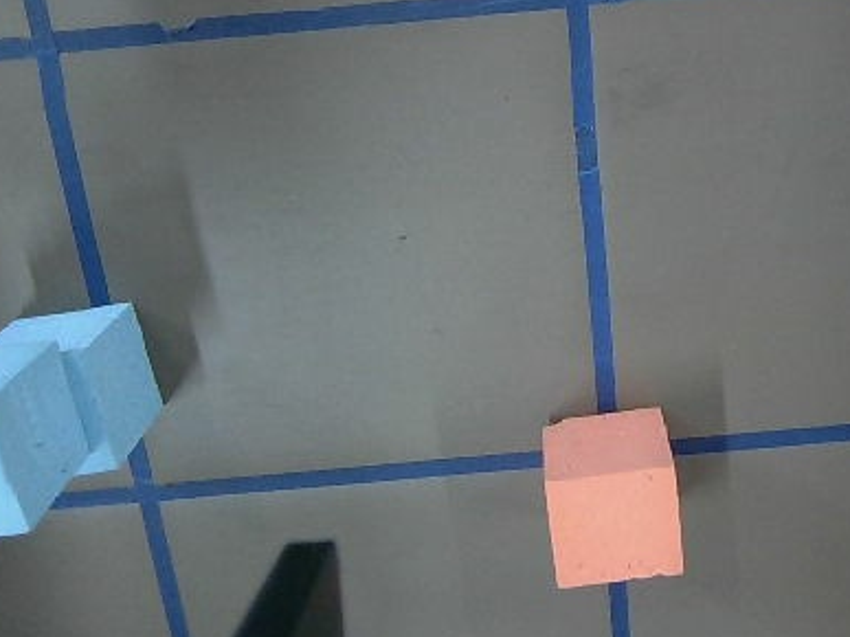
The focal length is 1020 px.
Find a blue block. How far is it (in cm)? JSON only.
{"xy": [97, 339], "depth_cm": 46.4}
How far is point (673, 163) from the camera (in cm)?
49.0
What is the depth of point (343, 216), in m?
0.494
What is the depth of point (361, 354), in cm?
51.6
